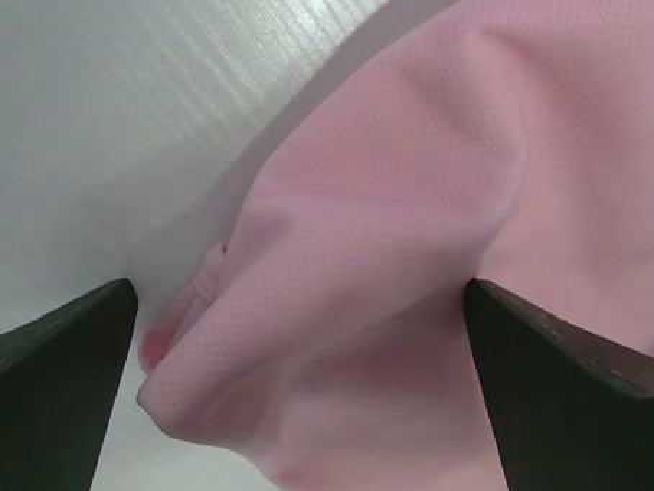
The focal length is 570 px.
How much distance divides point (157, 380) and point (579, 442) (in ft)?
0.256

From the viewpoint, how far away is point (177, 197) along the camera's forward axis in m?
0.139

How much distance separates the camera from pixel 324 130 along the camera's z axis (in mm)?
123

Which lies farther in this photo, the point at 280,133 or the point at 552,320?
the point at 280,133

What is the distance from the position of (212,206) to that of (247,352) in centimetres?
4.3

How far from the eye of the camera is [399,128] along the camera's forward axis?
12.2cm

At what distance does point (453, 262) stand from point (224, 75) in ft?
0.223

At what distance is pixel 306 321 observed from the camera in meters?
0.119

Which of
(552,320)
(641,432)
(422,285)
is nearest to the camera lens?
(641,432)

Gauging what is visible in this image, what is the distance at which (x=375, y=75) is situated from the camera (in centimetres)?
11.9

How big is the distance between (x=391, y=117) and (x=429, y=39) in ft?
0.058

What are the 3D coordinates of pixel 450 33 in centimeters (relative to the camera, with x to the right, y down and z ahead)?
(2.4, -4.2, 11.1)

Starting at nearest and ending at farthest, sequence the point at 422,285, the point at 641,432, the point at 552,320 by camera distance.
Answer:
the point at 641,432
the point at 552,320
the point at 422,285

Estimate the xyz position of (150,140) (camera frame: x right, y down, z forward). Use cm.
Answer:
(-4.2, -2.5, 13.1)

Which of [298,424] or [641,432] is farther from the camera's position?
[298,424]

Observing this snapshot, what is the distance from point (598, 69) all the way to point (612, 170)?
28 millimetres

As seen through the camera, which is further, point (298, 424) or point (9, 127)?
point (298, 424)

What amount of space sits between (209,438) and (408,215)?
0.067 metres

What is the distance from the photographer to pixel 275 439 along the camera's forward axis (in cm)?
14.8

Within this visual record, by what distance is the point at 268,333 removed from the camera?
116 mm

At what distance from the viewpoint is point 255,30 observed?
125 millimetres

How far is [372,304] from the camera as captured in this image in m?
0.129

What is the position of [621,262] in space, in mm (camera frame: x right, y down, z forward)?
(78, 4, 152)
